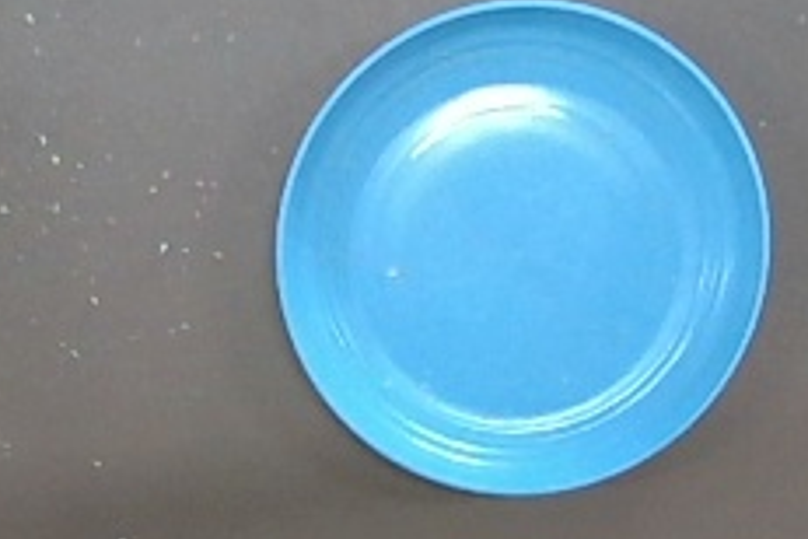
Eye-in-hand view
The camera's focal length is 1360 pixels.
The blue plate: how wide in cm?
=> 19.7 cm
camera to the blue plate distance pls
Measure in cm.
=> 55.4 cm
